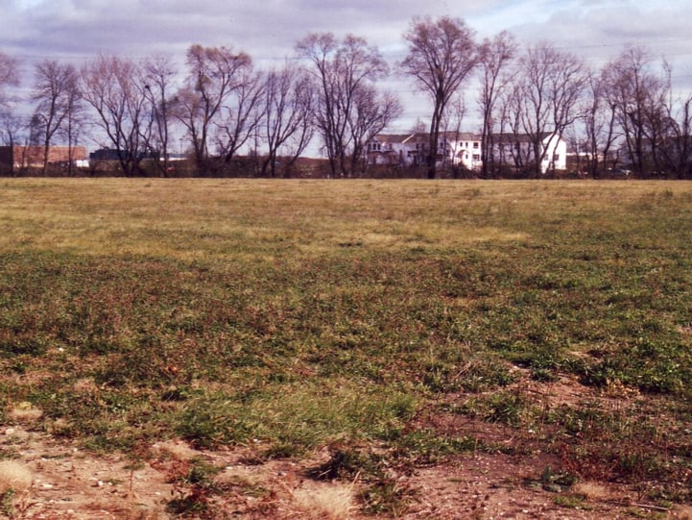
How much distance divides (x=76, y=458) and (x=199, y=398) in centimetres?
119

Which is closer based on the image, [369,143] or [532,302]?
[532,302]

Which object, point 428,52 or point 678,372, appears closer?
point 678,372

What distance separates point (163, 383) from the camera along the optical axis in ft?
18.5

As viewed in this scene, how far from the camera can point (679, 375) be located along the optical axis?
589 cm

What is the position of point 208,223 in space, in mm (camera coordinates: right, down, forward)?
(-3465, -921, 18212)

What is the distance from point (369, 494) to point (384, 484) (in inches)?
5.5

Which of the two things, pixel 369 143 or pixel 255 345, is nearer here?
pixel 255 345

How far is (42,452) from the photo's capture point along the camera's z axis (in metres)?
4.40

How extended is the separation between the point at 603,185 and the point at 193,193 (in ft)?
57.4

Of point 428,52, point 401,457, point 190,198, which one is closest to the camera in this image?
point 401,457

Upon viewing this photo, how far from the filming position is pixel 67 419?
194 inches

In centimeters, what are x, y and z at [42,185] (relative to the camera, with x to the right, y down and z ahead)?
(-1406, -343, 3334)

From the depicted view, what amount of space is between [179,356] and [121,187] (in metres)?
28.4

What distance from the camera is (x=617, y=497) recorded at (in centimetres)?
393

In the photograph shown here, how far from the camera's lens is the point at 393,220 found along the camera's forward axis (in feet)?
62.0

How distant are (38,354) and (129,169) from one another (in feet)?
190

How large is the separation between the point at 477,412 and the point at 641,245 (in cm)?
916

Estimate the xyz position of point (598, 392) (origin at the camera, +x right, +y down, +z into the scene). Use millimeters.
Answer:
(1969, 1033, 5663)

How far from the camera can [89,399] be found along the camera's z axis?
17.3ft

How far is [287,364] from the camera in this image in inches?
247

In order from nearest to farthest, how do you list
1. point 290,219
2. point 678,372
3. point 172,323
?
point 678,372 → point 172,323 → point 290,219

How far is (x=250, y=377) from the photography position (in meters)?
5.90
